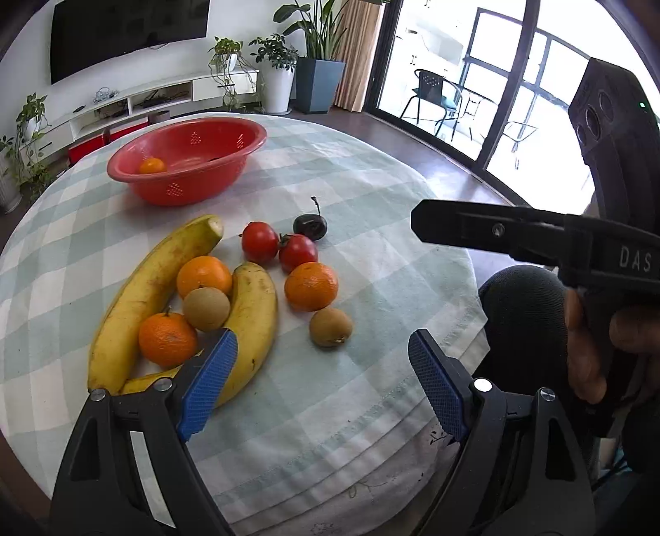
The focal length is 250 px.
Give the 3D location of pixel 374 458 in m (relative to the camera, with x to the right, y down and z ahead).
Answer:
(0.030, 0.110, 0.111)

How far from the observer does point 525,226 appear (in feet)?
0.232

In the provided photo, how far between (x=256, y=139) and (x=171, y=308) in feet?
0.625

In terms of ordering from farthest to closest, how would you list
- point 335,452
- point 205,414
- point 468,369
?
point 468,369 → point 335,452 → point 205,414

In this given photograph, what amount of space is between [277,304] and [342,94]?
8.873ft

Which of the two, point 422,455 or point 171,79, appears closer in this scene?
point 422,455

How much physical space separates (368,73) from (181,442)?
2.796 m

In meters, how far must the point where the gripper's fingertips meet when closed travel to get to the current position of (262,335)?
0.036

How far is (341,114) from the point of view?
2.197 meters

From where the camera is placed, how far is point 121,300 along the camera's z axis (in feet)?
0.404

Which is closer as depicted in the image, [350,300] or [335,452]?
[335,452]

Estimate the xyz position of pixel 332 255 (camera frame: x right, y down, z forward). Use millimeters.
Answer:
(9, -7, 220)

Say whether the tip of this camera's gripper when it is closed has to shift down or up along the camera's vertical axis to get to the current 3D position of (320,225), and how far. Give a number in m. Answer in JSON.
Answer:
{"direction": "up", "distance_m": 0.069}

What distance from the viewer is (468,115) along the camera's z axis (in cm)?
242.5

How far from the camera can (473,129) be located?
8.069 feet

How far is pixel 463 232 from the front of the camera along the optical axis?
0.300 feet

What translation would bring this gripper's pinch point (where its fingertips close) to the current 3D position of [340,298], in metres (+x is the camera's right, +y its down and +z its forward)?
(0.014, -0.009, 0.060)

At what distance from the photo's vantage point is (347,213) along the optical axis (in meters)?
0.265

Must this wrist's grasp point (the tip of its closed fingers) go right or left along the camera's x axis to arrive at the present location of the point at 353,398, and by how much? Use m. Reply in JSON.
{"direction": "right", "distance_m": 0.020}

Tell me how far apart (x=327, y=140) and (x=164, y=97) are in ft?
6.278

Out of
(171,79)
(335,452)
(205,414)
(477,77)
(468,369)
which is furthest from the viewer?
(477,77)

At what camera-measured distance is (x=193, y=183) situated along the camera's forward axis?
0.697ft

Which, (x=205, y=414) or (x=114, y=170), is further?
(x=114, y=170)

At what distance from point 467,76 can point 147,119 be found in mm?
3688

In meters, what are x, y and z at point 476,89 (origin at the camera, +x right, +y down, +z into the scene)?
(2.016, -2.275, 2.271)

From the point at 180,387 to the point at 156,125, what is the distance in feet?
1.977

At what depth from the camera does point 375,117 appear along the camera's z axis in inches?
92.06
